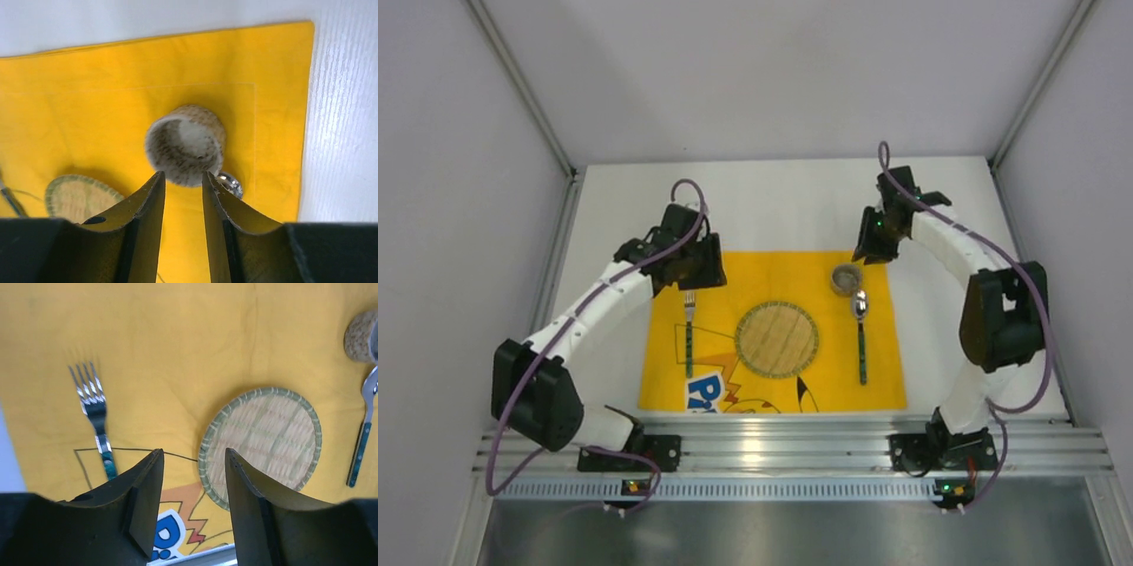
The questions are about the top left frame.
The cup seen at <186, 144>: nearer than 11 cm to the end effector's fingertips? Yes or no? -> yes
